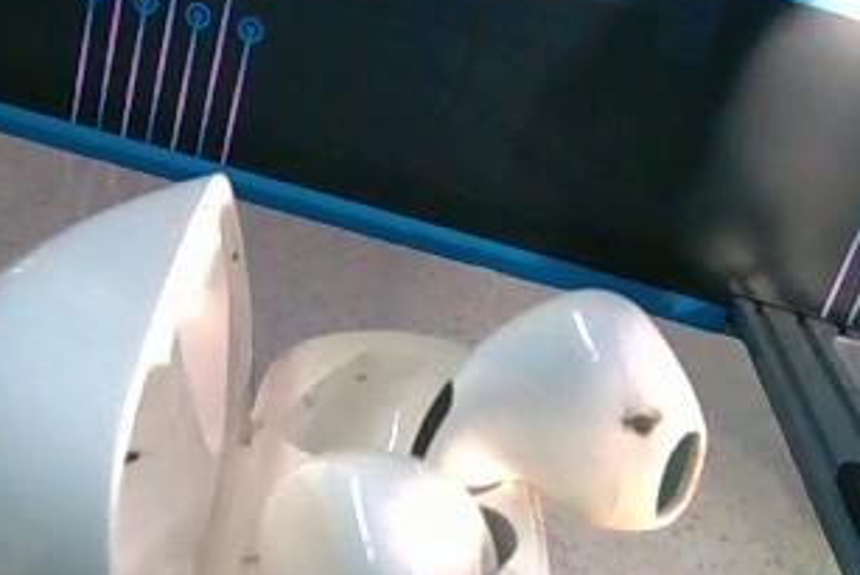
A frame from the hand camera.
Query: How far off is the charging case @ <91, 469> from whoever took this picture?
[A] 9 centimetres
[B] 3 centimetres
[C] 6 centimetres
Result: [C]
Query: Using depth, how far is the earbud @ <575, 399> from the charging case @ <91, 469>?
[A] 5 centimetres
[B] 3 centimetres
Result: [B]
